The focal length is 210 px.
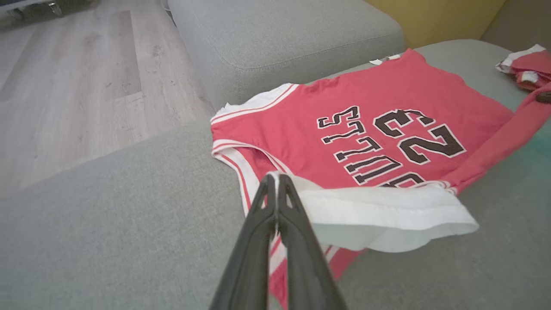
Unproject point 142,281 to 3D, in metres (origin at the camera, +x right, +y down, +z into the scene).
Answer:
(-0.118, 0.105, 0.182)

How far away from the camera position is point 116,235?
21.0 cm

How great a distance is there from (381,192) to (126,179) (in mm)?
280

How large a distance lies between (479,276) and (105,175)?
0.42 meters

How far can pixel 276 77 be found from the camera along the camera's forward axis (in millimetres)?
484

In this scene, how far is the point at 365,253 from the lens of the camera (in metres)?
0.19

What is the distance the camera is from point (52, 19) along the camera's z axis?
1.56 metres

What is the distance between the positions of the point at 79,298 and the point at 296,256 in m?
0.23

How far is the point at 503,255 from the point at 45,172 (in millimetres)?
1159

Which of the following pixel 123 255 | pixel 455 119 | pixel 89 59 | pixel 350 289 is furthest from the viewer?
pixel 89 59

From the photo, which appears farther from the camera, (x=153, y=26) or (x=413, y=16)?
(x=153, y=26)

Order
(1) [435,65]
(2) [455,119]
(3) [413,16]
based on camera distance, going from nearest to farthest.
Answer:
(2) [455,119], (1) [435,65], (3) [413,16]

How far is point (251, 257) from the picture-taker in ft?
0.21

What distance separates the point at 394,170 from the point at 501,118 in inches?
7.56

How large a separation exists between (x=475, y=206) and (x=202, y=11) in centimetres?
79.9

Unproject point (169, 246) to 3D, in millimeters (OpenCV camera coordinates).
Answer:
(-101, 79, 200)

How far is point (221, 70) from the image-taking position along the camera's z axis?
503 mm

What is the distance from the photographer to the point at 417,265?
183 millimetres

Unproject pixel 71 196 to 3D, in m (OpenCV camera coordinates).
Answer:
(-0.249, 0.040, 0.247)

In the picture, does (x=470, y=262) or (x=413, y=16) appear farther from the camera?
(x=413, y=16)

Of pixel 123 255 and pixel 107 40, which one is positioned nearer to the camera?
pixel 123 255

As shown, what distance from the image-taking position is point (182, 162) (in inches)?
10.49

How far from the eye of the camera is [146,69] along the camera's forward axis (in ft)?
3.53
